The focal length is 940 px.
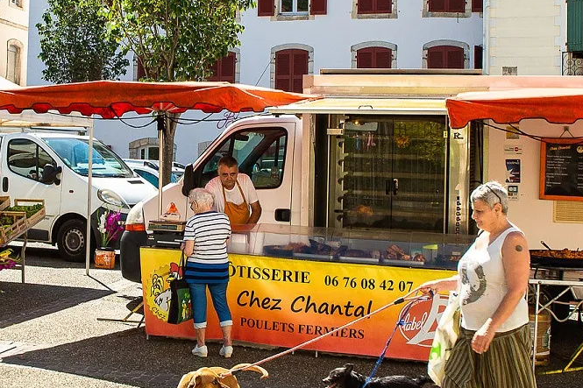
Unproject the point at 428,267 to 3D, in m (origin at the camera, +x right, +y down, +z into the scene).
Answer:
(1.20, 0.65, 8.32)

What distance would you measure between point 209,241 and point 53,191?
24.7ft

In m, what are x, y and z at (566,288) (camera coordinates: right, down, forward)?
(2.44, 0.84, 8.44)

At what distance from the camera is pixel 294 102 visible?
10243mm

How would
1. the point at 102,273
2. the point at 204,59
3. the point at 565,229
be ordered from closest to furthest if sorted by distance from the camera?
the point at 565,229 < the point at 102,273 < the point at 204,59

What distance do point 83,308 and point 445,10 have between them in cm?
2048

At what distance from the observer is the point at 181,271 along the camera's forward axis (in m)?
8.74

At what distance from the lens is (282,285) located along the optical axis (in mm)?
8677

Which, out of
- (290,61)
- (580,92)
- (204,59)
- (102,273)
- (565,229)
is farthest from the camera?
(290,61)

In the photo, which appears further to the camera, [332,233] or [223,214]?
[332,233]

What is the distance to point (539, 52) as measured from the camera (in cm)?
2500

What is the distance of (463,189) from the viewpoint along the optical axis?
10.2m

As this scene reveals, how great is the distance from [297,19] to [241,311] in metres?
22.0

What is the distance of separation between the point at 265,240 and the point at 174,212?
5.75 ft

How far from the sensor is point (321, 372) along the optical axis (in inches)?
318

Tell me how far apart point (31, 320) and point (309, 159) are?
11.4 feet

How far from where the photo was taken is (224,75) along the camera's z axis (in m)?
30.0

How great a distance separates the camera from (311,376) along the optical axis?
7940 millimetres

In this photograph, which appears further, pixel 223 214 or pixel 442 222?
pixel 442 222

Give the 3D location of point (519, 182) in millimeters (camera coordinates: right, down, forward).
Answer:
(2386, -121, 9931)

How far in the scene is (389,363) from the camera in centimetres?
855

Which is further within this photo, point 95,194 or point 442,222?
point 95,194

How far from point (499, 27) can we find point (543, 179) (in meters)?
16.2
